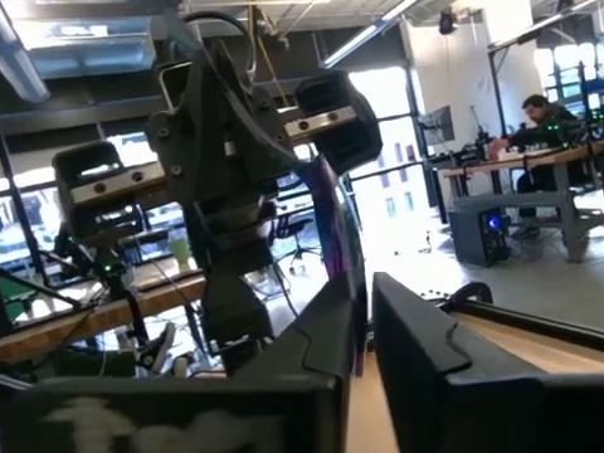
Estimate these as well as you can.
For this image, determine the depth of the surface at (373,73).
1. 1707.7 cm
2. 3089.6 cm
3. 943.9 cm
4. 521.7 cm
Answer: 4. 521.7 cm
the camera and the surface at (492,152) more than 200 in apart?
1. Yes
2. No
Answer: 2. No
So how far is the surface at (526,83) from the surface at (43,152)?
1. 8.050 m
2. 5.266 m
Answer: 2. 5.266 m
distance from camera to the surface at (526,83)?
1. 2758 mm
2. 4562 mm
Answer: 2. 4562 mm
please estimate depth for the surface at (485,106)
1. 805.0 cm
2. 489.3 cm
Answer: 2. 489.3 cm
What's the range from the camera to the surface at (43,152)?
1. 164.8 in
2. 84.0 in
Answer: 1. 164.8 in
